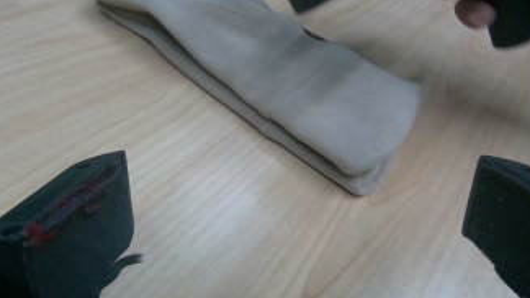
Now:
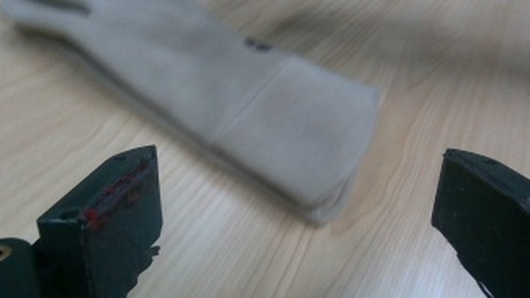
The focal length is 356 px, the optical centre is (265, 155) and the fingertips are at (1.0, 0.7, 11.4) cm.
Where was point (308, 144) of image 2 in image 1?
[355, 122]
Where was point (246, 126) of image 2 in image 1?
[300, 102]
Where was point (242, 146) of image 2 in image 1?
[295, 118]
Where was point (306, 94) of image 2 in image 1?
[356, 80]
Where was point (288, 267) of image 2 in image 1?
[326, 228]
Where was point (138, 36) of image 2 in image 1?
[210, 18]
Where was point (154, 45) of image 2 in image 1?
[224, 26]
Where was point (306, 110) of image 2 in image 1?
[356, 94]
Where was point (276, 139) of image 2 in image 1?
[326, 115]
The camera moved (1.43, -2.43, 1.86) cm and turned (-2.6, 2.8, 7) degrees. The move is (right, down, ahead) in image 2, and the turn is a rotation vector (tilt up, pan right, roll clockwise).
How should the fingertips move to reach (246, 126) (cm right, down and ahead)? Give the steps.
Match in image 1: (300, 102)
Lens distortion: small
Without the rotation = (300, 102) rotated by (2.6, -2.8, -7) degrees = (275, 83)
Disparity in y = 83 - 126 = -43 px
Pixels from centre = 83 - 155 = -72 px
Depth = (focal length * move down - pixels from centre * move ahead) / disparity = (356 * (-2.43) - (-72) * 1.86) / (-43) = (-865.08 - (-133.92)) / (-43) = -731.16 / (-43) = 17.0 cm
Right of the camera = (x - centre x) * depth / focal length = (246 - 265) * 17.0 / 356 = -0.9 cm
Down from the camera = (y - centre y) * depth / focal length = (126 - 155) * 17.0 / 356 = -1.4 cm
Offset = (right, down, depth) - fingertips = (-0.9, -1.4, 17.0) - (1.0, 0.7, 11.4) = (-1.9, -2.1, 5.6) cm
If I closed now, would that point be between the fingertips? no
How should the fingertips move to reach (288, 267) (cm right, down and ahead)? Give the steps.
Match in image 1: (326, 228)
Lens distortion: small
Without the rotation = (326, 228) rotated by (2.6, -2.8, -7) degrees = (315, 204)
Disparity in y = 204 - 267 = -63 px
Pixels from centre = 204 - 155 = 49 px
Depth = (focal length * move down - pixels from centre * move ahead) / disparity = (356 * (-2.43) - 49 * 1.86) / (-63) = (-865.08 - 91.14) / (-63) = -956.22 / (-63) = 15.2 cm
Right of the camera = (x - centre x) * depth / focal length = (288 - 265) * 15.2 / 356 = 1.0 cm
Down from the camera = (y - centre y) * depth / focal length = (267 - 155) * 15.2 / 356 = 4.8 cm
Offset = (right, down, depth) - fingertips = (1.0, 4.8, 15.2) - (1.0, 0.7, 11.4) = (0.0, 4.1, 3.8) cm
If I closed now, would that point be between the fingertips? no
